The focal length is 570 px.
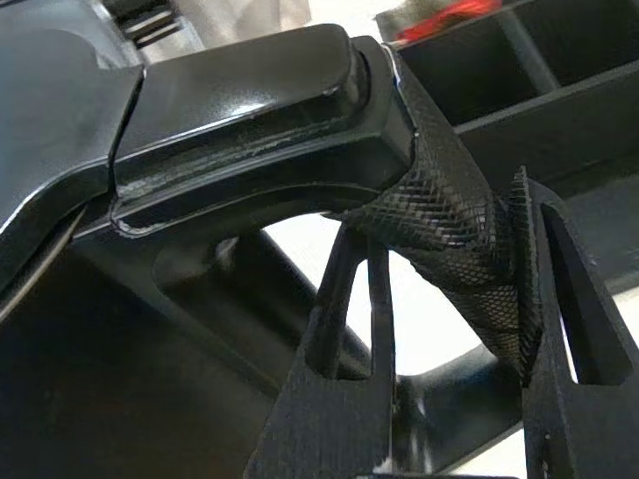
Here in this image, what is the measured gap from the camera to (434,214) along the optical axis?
0.291ft

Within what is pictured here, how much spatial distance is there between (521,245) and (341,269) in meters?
0.033

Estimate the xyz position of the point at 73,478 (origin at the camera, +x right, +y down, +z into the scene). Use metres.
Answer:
(-0.038, 0.037, 0.096)

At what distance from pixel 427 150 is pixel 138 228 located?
0.043 m

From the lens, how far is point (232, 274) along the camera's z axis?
107 mm

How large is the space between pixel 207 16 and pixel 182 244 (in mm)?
1662

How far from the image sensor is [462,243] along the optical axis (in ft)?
0.308

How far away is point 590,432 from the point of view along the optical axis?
66mm

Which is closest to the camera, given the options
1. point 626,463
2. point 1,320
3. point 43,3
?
point 626,463

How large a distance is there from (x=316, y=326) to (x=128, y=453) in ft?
0.128

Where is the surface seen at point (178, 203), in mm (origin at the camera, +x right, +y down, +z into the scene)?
(-19, -5, 84)

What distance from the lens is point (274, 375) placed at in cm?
11.9

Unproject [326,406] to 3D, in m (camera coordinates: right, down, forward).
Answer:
(0.001, 0.022, 0.075)

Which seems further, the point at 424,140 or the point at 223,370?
the point at 223,370

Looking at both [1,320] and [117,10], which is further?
[117,10]

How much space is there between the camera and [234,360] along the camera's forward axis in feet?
0.364

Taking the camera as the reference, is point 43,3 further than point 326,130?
Yes

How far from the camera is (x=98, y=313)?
9.1 cm

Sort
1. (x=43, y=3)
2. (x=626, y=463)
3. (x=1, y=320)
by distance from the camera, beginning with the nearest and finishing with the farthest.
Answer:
(x=626, y=463), (x=1, y=320), (x=43, y=3)

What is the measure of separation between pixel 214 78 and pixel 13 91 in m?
0.038

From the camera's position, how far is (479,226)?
0.094 m

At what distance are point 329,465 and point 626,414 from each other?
0.123ft

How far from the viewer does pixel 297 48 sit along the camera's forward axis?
0.087 m
